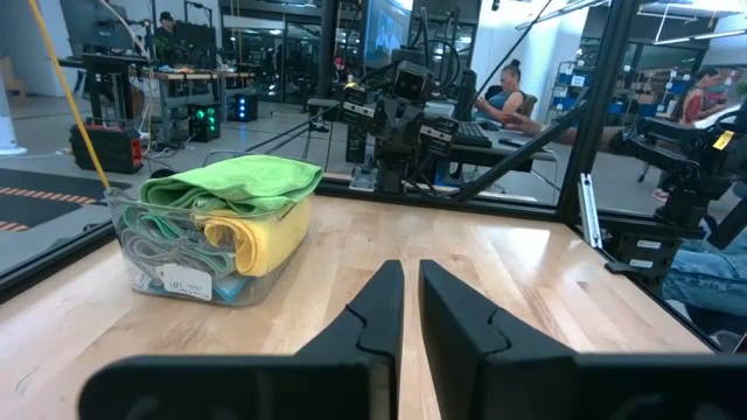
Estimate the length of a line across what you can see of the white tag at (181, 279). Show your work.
True size ≈ 5.1 cm
Endpoints: (162, 275), (211, 286)
Apparent size = √((211 − 162)² + (286 − 275)²) = 50 px
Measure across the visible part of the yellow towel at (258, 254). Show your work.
True size ≈ 6.1 cm
Endpoints: (253, 218), (261, 275)
Apparent size = √((261 − 253)² + (275 − 218)²) = 58 px
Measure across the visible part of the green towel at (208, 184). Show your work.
True size ≈ 20.0 cm
Endpoints: (144, 184), (316, 184)
Apparent size = 316 − 144 = 172 px
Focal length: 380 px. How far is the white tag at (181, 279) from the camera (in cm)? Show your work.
Depth = focal length × true size ÷ apparent size = 380 × 5.1 ÷ 50 = 38.8 cm
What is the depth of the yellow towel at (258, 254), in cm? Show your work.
Depth = focal length × true size ÷ apparent size = 380 × 6.1 ÷ 58 = 40.0 cm
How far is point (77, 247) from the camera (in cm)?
45.4
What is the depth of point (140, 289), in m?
0.396
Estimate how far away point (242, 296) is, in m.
0.395
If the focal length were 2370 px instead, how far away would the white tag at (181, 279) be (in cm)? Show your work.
Depth = focal length × true size ÷ apparent size = 2370 × 5.1 ÷ 50 = 241.7 cm
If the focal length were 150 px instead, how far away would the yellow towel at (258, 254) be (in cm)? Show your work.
Depth = focal length × true size ÷ apparent size = 150 × 6.1 ÷ 58 = 15.8 cm
